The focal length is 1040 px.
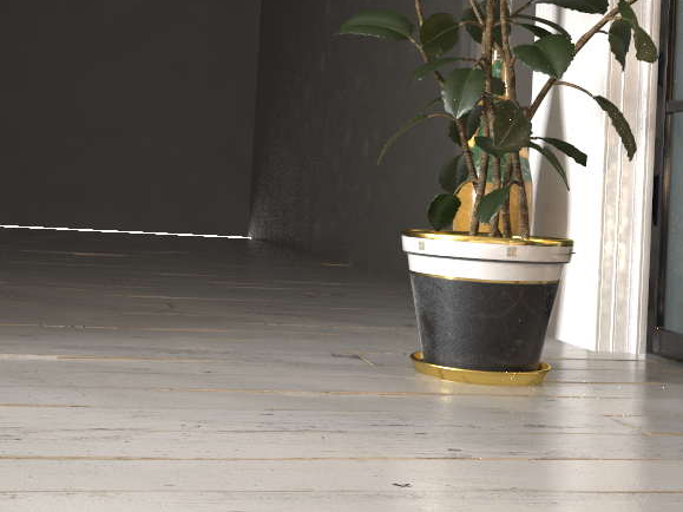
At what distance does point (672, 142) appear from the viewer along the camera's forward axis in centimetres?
272

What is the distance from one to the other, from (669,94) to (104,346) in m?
1.56

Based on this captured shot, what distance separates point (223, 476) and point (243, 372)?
766mm

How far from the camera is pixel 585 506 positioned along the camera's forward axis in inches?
51.5

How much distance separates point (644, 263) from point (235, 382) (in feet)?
4.22

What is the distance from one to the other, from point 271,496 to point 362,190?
4391mm

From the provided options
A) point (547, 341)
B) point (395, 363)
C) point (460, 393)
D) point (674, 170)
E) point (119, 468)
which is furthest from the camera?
point (547, 341)

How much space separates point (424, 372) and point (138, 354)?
60cm

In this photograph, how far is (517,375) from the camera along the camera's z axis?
84.0 inches

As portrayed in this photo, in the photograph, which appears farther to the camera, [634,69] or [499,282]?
[634,69]

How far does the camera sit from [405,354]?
248 centimetres

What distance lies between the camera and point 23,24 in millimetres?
8015

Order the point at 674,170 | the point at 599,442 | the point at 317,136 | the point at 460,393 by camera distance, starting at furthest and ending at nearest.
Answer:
the point at 317,136 → the point at 674,170 → the point at 460,393 → the point at 599,442

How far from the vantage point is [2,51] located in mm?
7981

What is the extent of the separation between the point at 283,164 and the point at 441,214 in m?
5.15

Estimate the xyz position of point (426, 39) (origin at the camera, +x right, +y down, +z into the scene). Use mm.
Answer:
(175, -446, 2138)

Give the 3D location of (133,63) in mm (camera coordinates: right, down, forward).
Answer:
(-1682, -1559, 8274)

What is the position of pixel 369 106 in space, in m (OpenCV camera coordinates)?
(0.15, -0.79, 5.51)

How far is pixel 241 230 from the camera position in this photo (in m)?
8.61

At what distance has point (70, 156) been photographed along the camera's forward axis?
8189mm

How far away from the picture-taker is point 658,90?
9.05ft

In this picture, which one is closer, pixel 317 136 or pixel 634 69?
pixel 634 69

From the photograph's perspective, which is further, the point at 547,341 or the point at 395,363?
the point at 547,341
